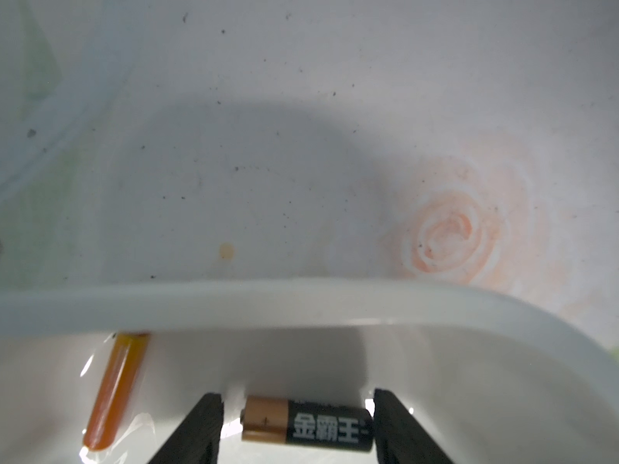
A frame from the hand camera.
Operator: Sideways move to line up with the black copper-ended battery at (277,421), please.
Robot: 0.7 centimeters to the left
